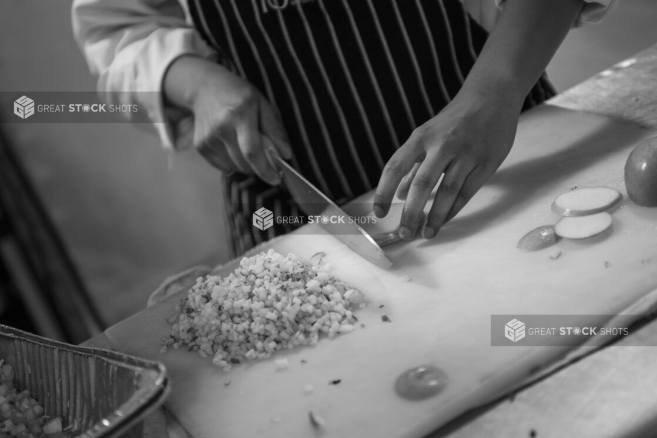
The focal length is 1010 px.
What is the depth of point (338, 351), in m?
0.92
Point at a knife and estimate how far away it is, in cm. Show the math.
Position in the image: (331, 209)
Endpoints: (269, 154), (391, 265)
Apparent size = √((391 - 269)² + (265 - 154)²) = 165 px
Real size ≈ 17.3 cm
Depth = focal length · real size / apparent size = 1010 · 17.3 / 165 = 105.9 cm
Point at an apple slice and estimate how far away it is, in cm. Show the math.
Position in the image: (586, 201)
Endpoints: (552, 206), (622, 195)
Apparent size = √((622 - 552)² + (206 - 195)²) = 71 px
Real size ≈ 7.0 cm
Depth = focal length · real size / apparent size = 1010 · 7.0 / 71 = 99.6 cm
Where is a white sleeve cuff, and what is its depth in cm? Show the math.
Position in the image: (149, 80)
Endpoints: (153, 31), (165, 147)
Apparent size = √((165 - 153)² + (147 - 31)²) = 117 px
Real size ≈ 14.2 cm
Depth = focal length · real size / apparent size = 1010 · 14.2 / 117 = 122.6 cm
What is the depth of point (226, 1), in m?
1.17
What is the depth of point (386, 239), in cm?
103.8
